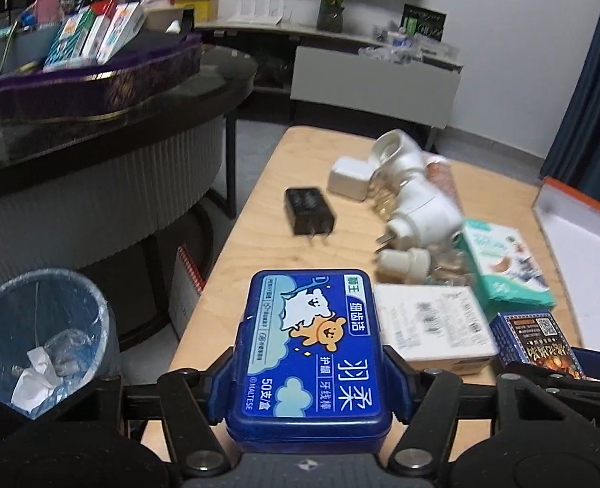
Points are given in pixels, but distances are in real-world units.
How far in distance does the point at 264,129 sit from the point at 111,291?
102.0 cm

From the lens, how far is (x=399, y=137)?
35.7 centimetres

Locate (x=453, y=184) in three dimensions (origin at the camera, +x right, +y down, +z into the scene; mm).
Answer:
(170, -69, 367)

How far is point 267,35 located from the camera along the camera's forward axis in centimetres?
124.9

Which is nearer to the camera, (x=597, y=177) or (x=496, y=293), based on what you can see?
(x=496, y=293)

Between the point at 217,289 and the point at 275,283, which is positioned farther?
the point at 217,289

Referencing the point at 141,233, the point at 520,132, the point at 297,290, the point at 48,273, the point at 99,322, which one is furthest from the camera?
the point at 520,132

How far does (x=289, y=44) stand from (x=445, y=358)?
1383 mm

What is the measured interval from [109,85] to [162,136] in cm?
8.7

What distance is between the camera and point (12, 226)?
33.0 centimetres

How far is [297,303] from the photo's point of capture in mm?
152

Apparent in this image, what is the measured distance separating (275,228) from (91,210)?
26.1 centimetres

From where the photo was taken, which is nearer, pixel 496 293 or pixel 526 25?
pixel 496 293

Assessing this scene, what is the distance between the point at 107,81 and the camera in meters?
0.300

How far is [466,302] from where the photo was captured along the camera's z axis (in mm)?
221

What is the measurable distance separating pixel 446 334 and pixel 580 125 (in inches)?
69.44

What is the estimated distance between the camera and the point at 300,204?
11.83 inches

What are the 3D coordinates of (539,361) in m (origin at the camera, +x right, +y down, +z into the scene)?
(0.153, 0.072, 0.179)

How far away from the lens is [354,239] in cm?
30.4

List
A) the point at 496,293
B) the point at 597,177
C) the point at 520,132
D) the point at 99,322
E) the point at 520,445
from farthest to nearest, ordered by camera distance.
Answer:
the point at 520,132
the point at 597,177
the point at 99,322
the point at 496,293
the point at 520,445

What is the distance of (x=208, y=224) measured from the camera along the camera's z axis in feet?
2.812

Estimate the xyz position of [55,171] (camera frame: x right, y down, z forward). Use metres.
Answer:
(-0.235, -0.075, 0.279)

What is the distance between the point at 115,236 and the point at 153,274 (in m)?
0.142
